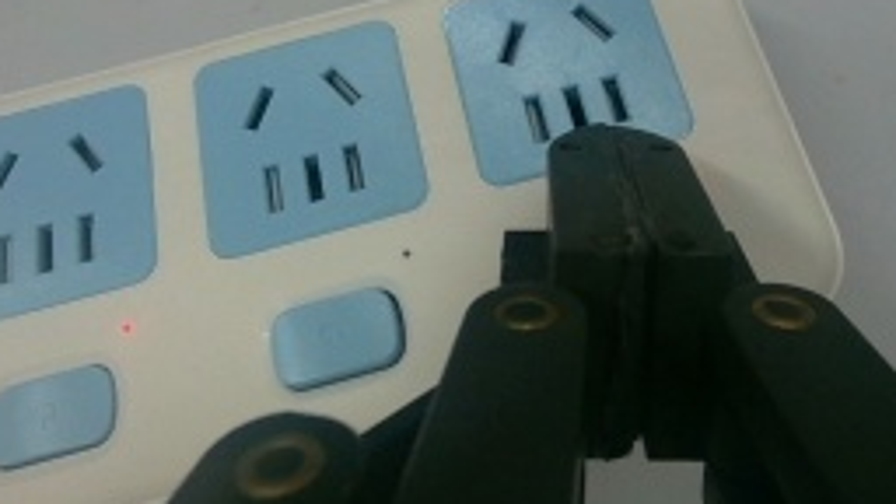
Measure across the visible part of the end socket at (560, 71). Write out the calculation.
Actual span ≈ 3.4 cm
Endpoints: (463, 98), (666, 44)
Span in pixels = √((666 - 463)² + (98 - 44)²) = 210 px
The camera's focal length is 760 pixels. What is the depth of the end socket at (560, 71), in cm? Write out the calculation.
Distance from the camera = focal length · actual span / span in pixels = 760 · 3.4 / 210 = 12.3 cm
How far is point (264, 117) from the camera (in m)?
0.12
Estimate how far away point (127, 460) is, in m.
0.10
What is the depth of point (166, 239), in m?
0.12
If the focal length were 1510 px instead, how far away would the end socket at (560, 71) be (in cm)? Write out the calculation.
Distance from the camera = focal length · actual span / span in pixels = 1510 · 3.4 / 210 = 24.4 cm
